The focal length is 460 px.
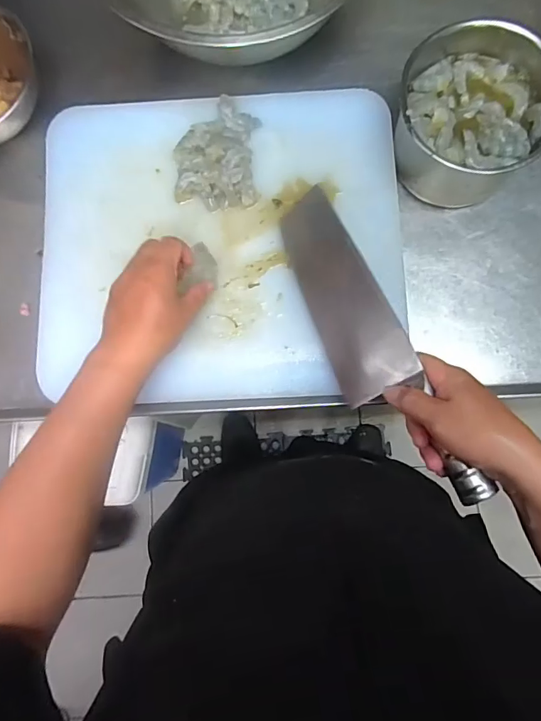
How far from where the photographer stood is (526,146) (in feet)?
1.452

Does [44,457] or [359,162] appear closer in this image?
[44,457]

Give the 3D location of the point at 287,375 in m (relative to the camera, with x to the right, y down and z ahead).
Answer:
(0.018, 0.015, 0.484)

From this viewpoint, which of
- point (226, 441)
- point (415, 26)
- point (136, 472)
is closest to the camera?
point (415, 26)

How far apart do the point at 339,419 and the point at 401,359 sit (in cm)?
91.2

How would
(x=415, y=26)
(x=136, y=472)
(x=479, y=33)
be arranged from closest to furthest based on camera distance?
(x=479, y=33), (x=415, y=26), (x=136, y=472)

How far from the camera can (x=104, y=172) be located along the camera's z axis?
506 millimetres

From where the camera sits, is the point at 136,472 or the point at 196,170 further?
the point at 136,472

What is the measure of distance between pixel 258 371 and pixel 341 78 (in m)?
0.378

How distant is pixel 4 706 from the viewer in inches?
10.68

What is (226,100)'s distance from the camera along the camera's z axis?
51.2cm

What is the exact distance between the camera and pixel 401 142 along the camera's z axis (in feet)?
1.645

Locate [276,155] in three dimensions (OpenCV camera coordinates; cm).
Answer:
(0.7, -22.9, 50.7)

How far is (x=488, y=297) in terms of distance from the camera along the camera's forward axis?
508 mm

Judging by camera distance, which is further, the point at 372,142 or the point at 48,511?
the point at 372,142

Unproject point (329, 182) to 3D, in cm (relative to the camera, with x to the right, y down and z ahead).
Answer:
(6.4, -19.3, 49.0)

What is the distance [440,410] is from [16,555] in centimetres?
32.3

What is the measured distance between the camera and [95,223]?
1.660 ft

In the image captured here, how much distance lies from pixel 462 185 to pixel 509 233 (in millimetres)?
76

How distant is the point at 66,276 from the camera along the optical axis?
50.4 centimetres

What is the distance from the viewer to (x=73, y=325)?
506mm

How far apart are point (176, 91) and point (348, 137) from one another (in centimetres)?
24.8

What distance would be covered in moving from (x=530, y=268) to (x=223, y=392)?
0.366 m
